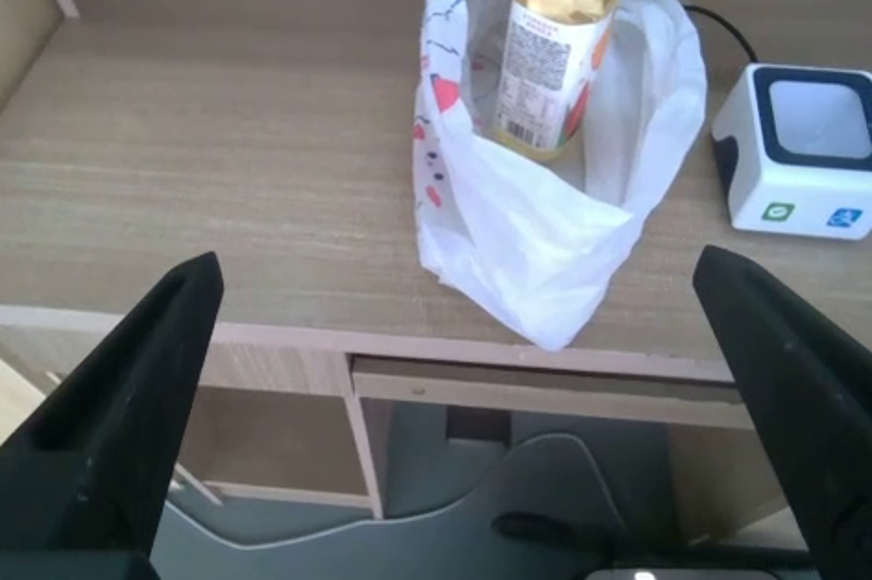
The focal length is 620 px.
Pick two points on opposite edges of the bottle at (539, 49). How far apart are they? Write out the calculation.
Actual size ≈ 6.1 cm
Edges: (507, 42), (599, 64)
Size in the image = √((599 − 507)² + (64 − 42)²) = 95 px
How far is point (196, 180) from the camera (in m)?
0.46
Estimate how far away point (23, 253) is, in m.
0.42
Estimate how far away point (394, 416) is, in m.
1.06
